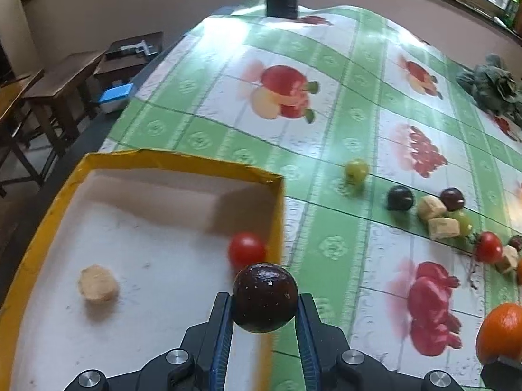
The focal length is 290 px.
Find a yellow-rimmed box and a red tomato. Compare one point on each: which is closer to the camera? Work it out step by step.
Yellow-rimmed box: at (151, 216), depth ≈ 24.3 cm
Red tomato: at (246, 248), depth ≈ 21.1 cm
Depths: 21.1 < 24.3
Closer to the camera: red tomato
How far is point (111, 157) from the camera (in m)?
0.232
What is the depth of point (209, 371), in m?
0.076
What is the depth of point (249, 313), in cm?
11.2
